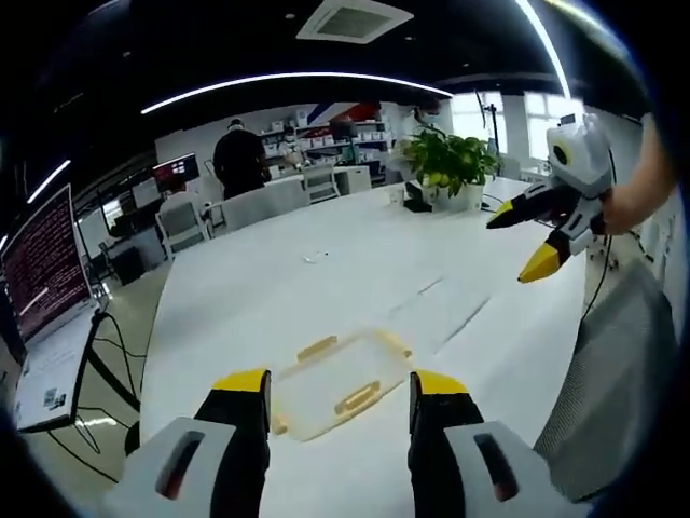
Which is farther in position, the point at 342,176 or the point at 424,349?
the point at 342,176

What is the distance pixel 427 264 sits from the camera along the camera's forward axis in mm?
483

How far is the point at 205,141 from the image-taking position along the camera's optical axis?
13.002 ft

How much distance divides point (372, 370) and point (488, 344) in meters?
0.176

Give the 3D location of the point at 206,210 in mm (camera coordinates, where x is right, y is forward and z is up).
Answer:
(-1518, 2205, 636)

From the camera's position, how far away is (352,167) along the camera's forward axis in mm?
3315

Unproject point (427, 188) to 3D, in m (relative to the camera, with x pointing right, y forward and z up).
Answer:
(0.362, 0.864, 0.329)

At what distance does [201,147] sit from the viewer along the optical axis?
395.2 centimetres

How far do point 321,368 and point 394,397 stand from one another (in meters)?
0.107

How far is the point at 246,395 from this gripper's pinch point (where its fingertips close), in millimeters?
59

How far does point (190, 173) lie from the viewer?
244.5 centimetres

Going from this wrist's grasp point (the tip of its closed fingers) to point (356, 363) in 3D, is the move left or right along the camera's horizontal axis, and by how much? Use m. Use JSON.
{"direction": "right", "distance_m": 0.024}

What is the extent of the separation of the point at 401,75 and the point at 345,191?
12.154 feet

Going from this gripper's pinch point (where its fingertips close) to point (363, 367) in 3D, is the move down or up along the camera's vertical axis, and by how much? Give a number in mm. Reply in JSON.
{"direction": "down", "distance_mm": 83}

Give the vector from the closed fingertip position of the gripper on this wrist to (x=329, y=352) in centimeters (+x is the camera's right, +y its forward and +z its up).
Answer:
(-1.4, 19.2, -7.3)

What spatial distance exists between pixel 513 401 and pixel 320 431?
0.772 feet

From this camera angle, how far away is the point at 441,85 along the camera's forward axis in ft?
14.248

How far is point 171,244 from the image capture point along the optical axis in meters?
1.900

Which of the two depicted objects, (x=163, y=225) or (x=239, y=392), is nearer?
(x=239, y=392)

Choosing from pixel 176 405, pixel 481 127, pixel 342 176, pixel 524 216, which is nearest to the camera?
pixel 524 216

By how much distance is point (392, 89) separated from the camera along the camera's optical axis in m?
4.840

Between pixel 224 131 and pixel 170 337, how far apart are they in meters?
5.508

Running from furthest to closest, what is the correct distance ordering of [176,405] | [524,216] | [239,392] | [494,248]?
[494,248] > [176,405] > [524,216] > [239,392]

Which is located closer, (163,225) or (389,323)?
(389,323)

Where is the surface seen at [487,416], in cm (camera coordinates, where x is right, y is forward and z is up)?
(16.8, 17.8, -17.0)

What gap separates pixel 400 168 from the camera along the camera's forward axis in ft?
5.006

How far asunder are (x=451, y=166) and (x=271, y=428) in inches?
34.54
